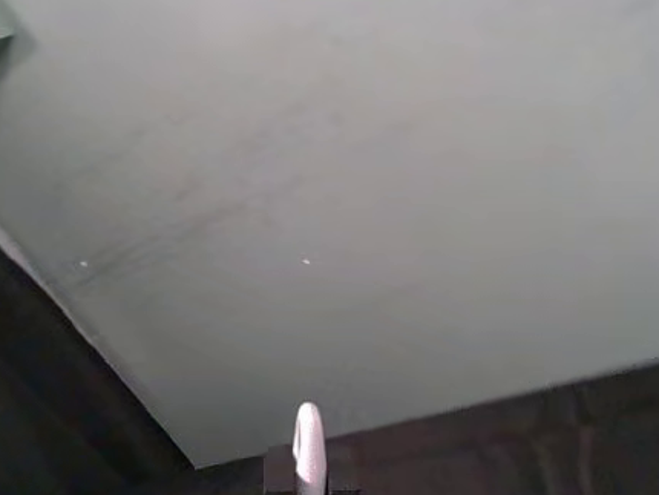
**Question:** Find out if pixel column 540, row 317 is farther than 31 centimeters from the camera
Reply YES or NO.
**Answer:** YES.

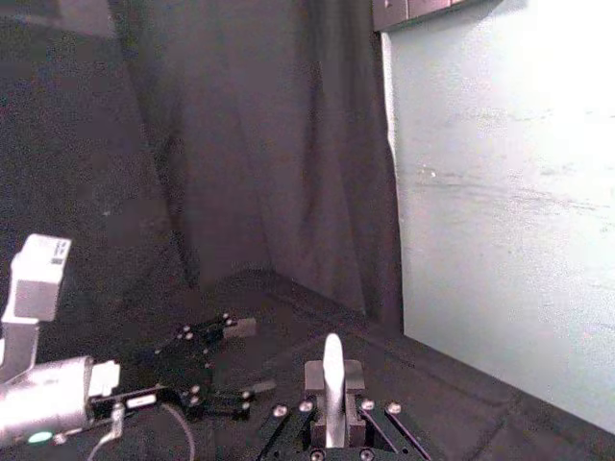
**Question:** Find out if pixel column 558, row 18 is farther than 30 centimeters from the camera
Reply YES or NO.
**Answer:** YES.

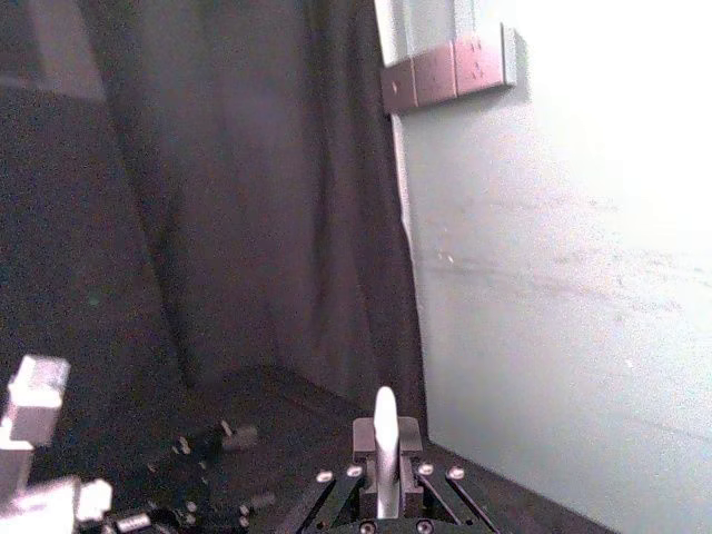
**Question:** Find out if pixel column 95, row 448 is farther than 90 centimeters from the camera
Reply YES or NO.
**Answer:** NO.

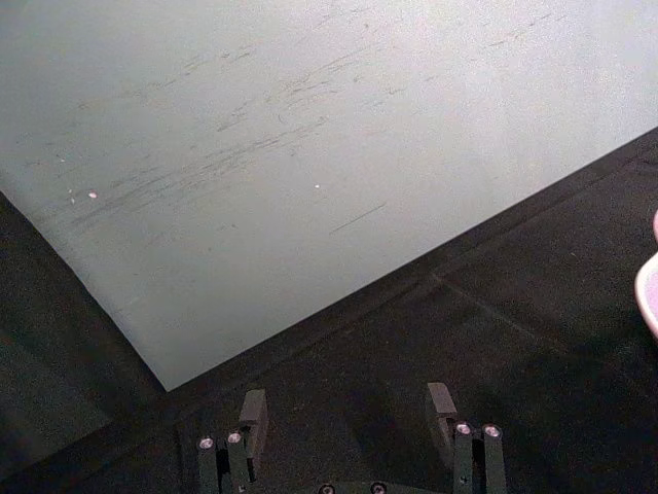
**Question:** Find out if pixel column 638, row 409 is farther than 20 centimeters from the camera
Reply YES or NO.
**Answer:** YES.

